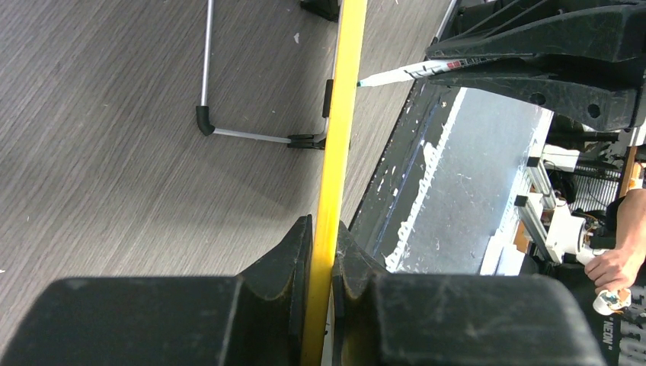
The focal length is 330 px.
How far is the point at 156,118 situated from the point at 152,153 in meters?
0.03

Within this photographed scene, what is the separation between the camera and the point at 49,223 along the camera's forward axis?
0.745 feet

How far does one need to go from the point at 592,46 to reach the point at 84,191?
32.4cm

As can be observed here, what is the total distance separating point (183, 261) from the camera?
0.29 metres

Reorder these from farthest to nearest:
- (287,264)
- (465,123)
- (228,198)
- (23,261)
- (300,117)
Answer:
1. (465,123)
2. (300,117)
3. (228,198)
4. (23,261)
5. (287,264)

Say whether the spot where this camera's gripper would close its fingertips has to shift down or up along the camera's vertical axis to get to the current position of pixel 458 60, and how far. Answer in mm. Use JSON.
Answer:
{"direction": "up", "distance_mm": 103}

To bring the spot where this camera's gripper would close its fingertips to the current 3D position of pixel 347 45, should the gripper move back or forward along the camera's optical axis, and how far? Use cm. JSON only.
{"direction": "back", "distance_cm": 6.0}

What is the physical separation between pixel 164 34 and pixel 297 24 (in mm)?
138

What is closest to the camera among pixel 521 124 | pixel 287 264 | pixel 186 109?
pixel 287 264

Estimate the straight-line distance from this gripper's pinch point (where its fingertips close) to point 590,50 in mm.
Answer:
159

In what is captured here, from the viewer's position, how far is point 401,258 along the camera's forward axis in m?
0.52

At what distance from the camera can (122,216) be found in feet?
0.84

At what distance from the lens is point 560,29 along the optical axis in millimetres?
170

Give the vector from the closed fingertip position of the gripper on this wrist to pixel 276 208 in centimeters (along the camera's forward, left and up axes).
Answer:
(20.3, 4.7, -0.7)

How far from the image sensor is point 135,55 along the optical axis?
0.817ft

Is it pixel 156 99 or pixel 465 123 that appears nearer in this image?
pixel 156 99

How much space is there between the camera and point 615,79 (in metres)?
0.17

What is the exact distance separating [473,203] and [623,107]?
0.53m

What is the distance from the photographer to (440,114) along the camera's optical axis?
0.54m

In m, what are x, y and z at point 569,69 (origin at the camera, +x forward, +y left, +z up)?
(0.191, -0.145, 0.068)

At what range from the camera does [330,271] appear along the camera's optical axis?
9.4 cm

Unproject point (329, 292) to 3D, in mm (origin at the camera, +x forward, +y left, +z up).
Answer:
(92, -2, -30)

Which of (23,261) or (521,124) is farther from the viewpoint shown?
(521,124)

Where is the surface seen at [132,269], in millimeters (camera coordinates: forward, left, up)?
(266, 154, -69)

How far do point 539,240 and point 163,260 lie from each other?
1018mm

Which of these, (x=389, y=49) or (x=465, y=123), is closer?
(x=389, y=49)
